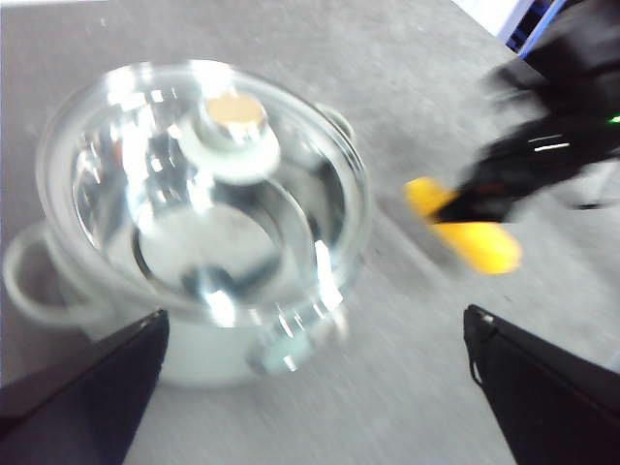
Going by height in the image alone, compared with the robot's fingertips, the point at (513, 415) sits lower.
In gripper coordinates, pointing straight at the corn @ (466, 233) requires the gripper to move down.
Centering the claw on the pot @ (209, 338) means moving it 6.9 centimeters to the left and 9.2 centimeters down.
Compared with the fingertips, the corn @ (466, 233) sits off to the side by 14.9 centimeters to the right.
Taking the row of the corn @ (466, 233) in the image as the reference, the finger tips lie below it.
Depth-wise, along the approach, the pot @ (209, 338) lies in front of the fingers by 12.8 centimeters.
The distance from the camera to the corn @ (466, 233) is 43.9 centimeters.
